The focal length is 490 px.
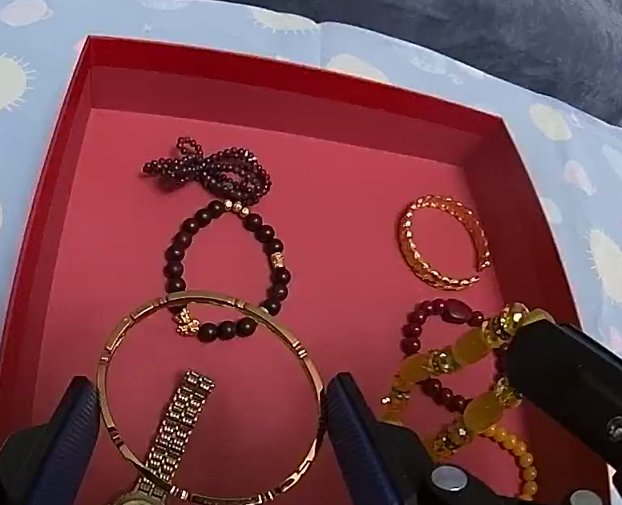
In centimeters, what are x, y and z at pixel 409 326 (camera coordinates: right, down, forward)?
(4.8, 3.5, 23.2)

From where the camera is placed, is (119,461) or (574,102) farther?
(574,102)

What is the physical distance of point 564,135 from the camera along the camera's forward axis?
401 mm

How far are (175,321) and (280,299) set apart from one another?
4.7 centimetres

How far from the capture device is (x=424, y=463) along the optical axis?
0.085 m

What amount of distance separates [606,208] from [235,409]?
0.356 m

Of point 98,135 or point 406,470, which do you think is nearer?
point 406,470

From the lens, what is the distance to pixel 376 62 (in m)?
0.353

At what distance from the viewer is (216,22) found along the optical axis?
1.046ft

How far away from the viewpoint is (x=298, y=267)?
232 mm

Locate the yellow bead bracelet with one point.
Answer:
(465, 375)

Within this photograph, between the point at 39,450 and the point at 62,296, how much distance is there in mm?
121

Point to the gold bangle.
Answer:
(208,399)

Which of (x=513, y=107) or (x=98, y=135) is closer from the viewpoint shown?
(x=98, y=135)

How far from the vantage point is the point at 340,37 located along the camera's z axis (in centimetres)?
35.7

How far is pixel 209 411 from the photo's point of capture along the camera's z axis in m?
0.184

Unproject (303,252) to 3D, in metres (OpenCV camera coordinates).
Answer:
(-0.004, 0.000, 0.237)

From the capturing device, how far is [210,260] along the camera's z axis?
0.218 meters

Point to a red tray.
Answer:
(48, 231)

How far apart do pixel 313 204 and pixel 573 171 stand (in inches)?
10.21
